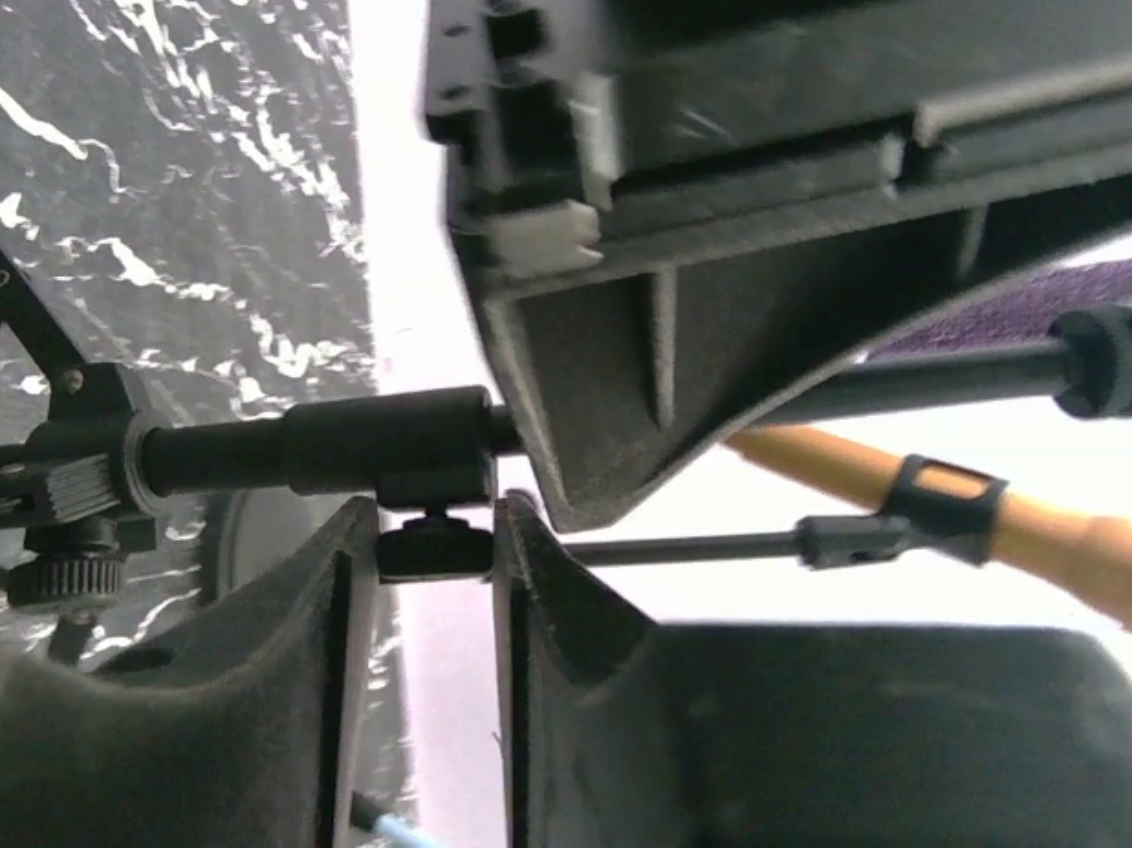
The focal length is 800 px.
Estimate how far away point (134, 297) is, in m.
0.322
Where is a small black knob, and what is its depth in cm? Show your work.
Pixel: (435, 546)
Edges: (431, 507), (436, 579)
Span in the image = √((436 − 431)² + (579 − 507)²) = 72 px
True span ≈ 1.3 cm
Distance = focal length × true span / span in the image = 800 × 1.3 / 72 = 14.4 cm
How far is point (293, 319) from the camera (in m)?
0.494
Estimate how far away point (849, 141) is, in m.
0.081
